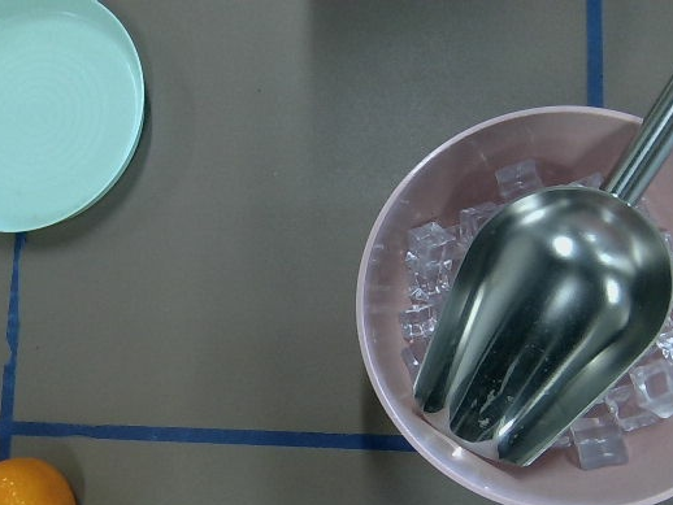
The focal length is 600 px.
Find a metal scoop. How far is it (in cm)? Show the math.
Position in the image: (560, 297)
Edges: (554, 187), (670, 306)
Apparent size = sqrt((670 - 554)**2 + (306 - 187)**2) = 166 px
Real size ~ 7.8 cm
Depth = focal length * real size / apparent size = 600 * 7.8 / 166 = 28.2 cm
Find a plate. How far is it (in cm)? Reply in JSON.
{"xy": [26, 104], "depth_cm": 45.2}
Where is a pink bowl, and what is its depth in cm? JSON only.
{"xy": [574, 142], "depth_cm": 32.9}
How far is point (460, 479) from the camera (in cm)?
29.2
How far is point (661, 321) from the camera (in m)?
0.285
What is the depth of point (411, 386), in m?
0.330
